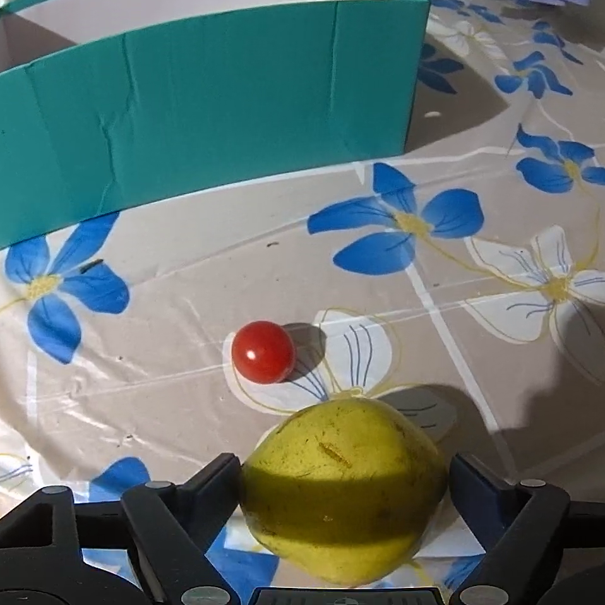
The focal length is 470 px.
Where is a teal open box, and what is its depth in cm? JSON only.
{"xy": [179, 101], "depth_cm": 20.5}
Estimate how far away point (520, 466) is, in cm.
18.9
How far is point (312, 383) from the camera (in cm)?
20.3
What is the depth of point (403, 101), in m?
0.25
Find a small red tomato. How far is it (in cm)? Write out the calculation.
Location: (263, 352)
Edge pixels: (230, 353), (295, 353)
Size in pixels = 295 − 230 = 65 px
Real size ≈ 2.7 cm
Distance = focal length × real size ÷ size in pixels = 470 × 2.7 ÷ 65 = 19.5 cm
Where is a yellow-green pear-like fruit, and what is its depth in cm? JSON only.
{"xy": [343, 499], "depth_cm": 11.6}
